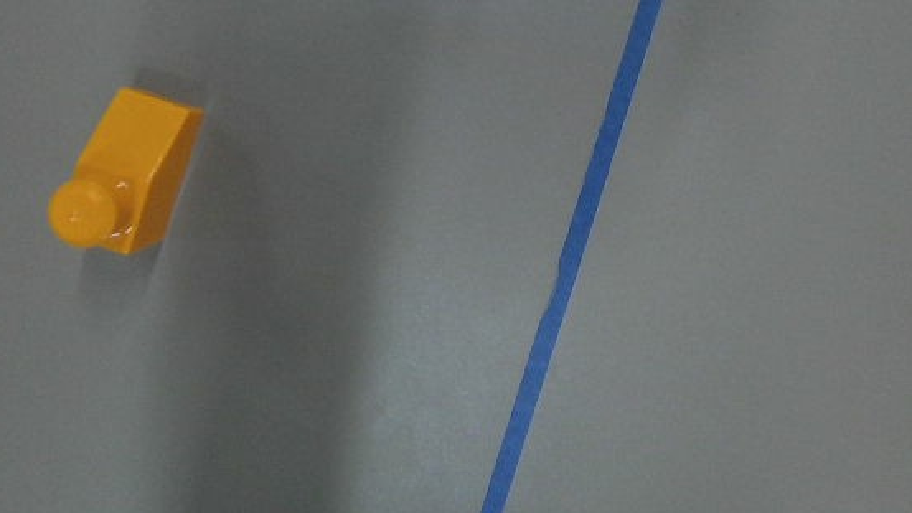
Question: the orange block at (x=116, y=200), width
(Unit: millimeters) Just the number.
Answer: 42

